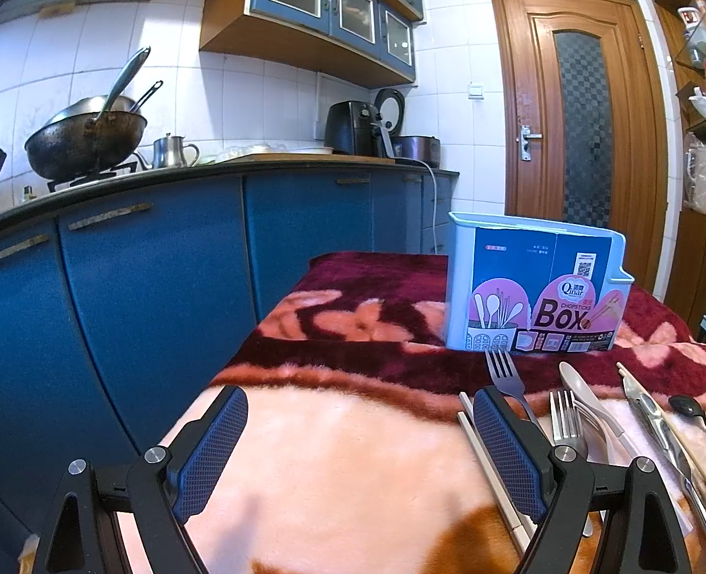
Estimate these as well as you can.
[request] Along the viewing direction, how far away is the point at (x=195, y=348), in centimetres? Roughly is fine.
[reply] 57 cm, roughly.
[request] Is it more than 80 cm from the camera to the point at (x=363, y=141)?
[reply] yes
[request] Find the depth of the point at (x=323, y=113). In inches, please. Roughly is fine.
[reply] The camera is 54 in from the point at (x=323, y=113).
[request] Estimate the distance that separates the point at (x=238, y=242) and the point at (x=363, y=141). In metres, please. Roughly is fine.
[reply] My estimate is 0.79 m.
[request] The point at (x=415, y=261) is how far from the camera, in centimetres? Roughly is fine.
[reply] It's 52 cm away.
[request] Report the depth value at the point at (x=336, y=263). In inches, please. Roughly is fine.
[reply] Its depth is about 20 in.
